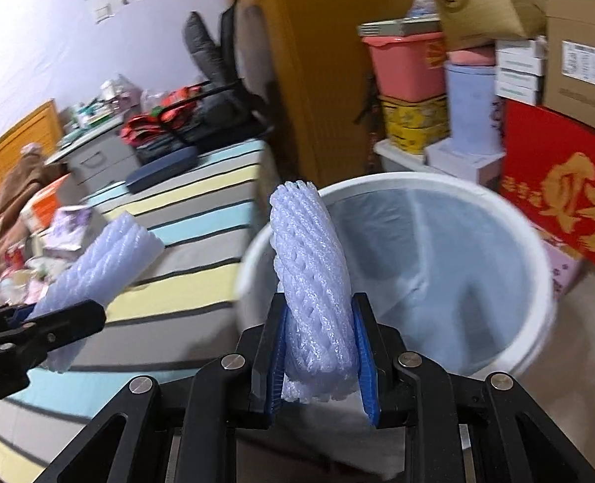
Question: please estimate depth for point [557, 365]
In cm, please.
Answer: 48.7 cm from the camera.

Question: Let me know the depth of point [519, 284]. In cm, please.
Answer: About 18.6 cm from the camera.

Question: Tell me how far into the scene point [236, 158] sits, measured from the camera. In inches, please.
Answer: About 18.2 in from the camera.

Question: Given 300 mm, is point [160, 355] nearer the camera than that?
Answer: Yes.

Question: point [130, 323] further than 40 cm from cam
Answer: No.

